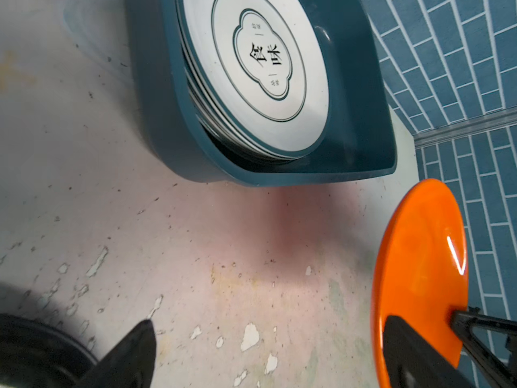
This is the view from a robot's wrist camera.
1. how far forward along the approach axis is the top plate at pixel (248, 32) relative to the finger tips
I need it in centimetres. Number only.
18.3
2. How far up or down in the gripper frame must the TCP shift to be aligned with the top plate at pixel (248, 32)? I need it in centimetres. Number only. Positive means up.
8.5
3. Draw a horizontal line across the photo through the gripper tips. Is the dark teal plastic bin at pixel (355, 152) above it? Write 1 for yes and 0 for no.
1
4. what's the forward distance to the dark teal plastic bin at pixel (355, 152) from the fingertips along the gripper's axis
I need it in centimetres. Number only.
31.9
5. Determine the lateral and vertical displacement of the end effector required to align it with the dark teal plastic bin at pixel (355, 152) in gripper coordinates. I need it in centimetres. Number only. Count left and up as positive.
-13.8, -7.3
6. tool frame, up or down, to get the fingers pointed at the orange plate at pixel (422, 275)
down
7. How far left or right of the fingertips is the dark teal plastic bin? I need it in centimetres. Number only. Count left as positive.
-13.8
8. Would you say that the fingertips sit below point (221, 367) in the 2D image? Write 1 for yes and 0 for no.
0
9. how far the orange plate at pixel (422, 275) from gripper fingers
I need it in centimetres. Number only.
15.2
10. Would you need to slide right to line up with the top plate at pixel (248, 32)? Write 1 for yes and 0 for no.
0
